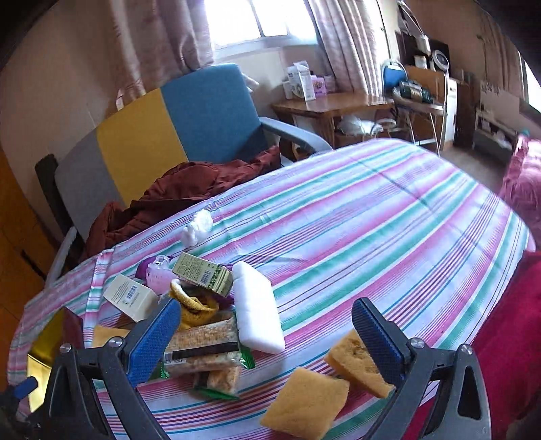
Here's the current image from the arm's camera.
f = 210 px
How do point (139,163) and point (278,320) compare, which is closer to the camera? point (278,320)
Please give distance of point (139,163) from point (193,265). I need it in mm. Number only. 819
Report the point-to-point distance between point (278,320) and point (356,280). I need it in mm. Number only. 108
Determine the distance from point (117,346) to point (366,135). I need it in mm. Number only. 1077
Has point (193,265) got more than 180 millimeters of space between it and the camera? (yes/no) Yes.
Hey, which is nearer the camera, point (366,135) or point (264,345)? point (264,345)
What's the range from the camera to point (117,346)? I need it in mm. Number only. 60
